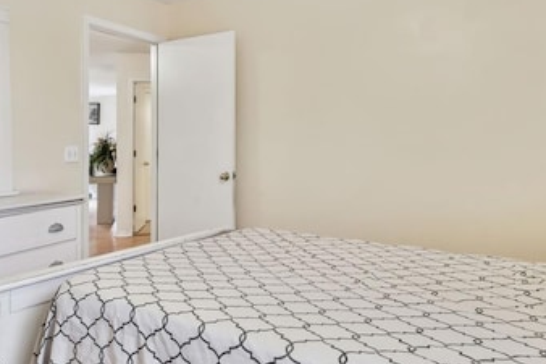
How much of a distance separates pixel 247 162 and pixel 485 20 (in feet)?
5.99

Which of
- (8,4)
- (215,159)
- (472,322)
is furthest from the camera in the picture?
(215,159)

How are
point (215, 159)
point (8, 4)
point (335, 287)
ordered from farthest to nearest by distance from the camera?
point (215, 159), point (8, 4), point (335, 287)

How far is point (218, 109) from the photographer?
3.55 m

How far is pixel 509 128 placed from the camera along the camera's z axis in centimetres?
274

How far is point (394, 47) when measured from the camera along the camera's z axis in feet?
9.92

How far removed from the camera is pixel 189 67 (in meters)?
3.67

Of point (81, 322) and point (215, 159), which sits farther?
point (215, 159)

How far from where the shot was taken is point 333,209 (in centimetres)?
328

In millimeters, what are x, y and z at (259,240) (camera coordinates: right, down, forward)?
(-89, 309, 2417)

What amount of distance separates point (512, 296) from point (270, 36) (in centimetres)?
247

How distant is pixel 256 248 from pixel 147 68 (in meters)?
4.20

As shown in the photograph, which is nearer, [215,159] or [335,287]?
[335,287]

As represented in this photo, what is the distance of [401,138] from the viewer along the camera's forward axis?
3031 mm

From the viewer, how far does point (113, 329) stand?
53.5 inches

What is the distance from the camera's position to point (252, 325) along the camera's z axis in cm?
127

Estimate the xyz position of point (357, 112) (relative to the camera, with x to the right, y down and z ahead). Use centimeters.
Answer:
(56, -48, 316)

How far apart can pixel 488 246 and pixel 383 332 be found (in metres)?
1.80

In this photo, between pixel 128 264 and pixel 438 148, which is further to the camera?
pixel 438 148

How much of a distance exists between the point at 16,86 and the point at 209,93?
4.73ft

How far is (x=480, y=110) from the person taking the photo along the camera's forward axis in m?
2.80

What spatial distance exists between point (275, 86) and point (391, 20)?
924mm

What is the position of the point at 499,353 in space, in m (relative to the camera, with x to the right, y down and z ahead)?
(0.55, 0.42, 1.21)
